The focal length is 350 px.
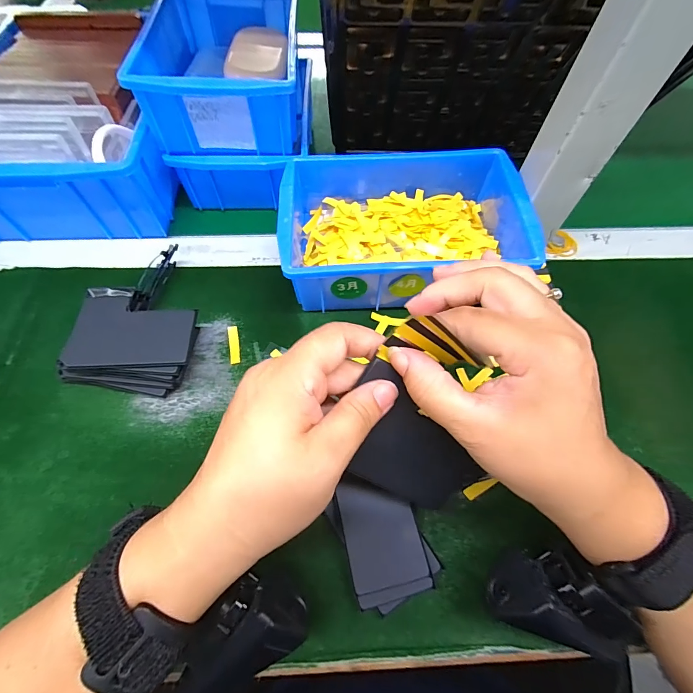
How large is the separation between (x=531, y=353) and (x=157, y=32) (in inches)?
16.14

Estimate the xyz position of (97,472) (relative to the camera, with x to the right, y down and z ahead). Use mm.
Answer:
(-173, 88, 244)

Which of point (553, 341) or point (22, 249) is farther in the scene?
point (22, 249)

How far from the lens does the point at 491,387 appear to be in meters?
0.15

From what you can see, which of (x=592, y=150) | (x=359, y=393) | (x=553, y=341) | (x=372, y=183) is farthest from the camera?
(x=372, y=183)

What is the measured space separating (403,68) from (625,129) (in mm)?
175

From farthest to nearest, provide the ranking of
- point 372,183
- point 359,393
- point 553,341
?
point 372,183 > point 359,393 > point 553,341

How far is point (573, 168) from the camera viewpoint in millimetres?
257

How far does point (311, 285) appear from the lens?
0.27m

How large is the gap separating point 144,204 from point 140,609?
314 millimetres

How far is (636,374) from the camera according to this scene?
28.5 centimetres

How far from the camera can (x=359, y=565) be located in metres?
0.21

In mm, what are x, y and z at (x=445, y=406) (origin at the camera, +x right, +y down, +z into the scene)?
(44, 26, 154)

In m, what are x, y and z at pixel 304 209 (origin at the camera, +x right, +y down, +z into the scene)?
(-0.042, -0.137, 0.350)

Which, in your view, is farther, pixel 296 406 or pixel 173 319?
pixel 173 319

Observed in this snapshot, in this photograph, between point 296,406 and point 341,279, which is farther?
point 341,279

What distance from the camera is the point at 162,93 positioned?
0.27m

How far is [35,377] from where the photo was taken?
0.899 ft

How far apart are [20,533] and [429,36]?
445 mm

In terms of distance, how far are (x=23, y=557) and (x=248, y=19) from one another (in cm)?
51.6

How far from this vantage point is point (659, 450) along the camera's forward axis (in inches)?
10.26

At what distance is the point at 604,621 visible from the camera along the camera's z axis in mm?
160

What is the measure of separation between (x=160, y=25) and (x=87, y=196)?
174 mm
